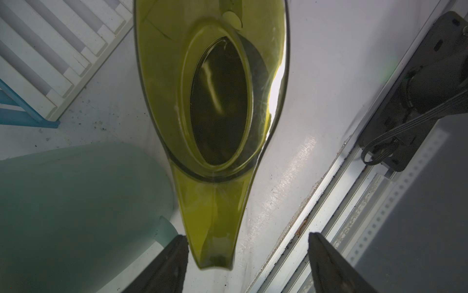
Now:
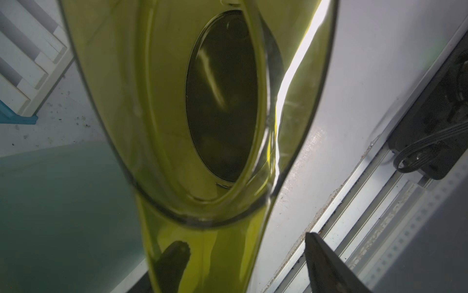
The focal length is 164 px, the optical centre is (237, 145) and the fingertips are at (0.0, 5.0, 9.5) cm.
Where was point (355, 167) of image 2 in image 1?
[333, 162]
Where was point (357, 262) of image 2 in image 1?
[337, 245]
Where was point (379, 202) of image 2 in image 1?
[354, 192]
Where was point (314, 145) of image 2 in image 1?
[298, 144]
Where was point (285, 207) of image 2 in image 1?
[274, 198]
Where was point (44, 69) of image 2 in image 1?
[71, 82]
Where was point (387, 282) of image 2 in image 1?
[365, 262]
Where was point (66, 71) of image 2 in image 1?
[88, 83]
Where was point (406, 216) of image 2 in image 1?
[376, 204]
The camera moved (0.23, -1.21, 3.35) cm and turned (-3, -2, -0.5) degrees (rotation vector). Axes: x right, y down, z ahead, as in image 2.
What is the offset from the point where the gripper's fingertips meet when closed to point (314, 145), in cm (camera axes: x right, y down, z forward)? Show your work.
Match in image 1: (298, 144)
Lens distortion: small
With the camera's turn undone = (298, 144) rotated by (3, 2, 0.5) degrees = (305, 136)
Parallax in x = 305 − 314 = -9 px, too small to triangulate
Depth ≈ 18.7 cm
Right of the camera = (x − centre x) × depth / focal length = (314 − 237) × 18.7 / 164 = 8.8 cm
Down from the camera = (y − centre y) × depth / focal length = (145 − 145) × 18.7 / 164 = 0.0 cm
From the fingertips = (right, down, depth) − fingertips = (8.8, 0.0, 18.7) − (0.0, 5.0, 9.5) = (8.8, -5.0, 9.2) cm
Between the fingers? no
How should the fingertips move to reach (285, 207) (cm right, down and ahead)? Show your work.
Match in image 1: (274, 198)
Lens distortion: small
With the camera's turn undone = (274, 198) rotated by (3, 2, 0.5) degrees = (279, 189)
Parallax in y = 189 − 207 = -18 px
Pixels from centre = 189 − 145 = 44 px
Depth = (focal length × move down − pixels from centre × move ahead) / parallax = (164 × (-1.21) − 44 × 3.35) / (-18) = (-198.44 − 147.4) / (-18) = -345.84 / (-18) = 19.2 cm
Right of the camera ≈ 5.5 cm
Down from the camera ≈ 6.8 cm
From the fingertips = (right, down, depth) − fingertips = (5.5, 6.8, 19.2) − (0.0, 5.0, 9.5) = (5.5, 1.8, 9.7) cm
Between the fingers? no
